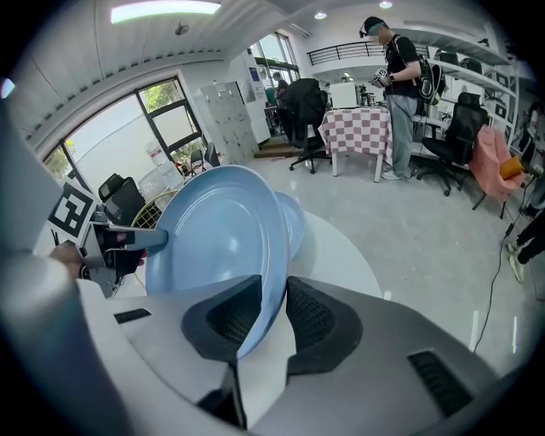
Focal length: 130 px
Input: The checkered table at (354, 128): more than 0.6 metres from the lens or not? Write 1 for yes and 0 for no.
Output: 1
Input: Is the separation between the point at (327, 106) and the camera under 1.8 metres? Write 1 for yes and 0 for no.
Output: 1
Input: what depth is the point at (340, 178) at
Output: 1.4 metres
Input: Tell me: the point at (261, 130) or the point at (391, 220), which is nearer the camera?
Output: the point at (391, 220)
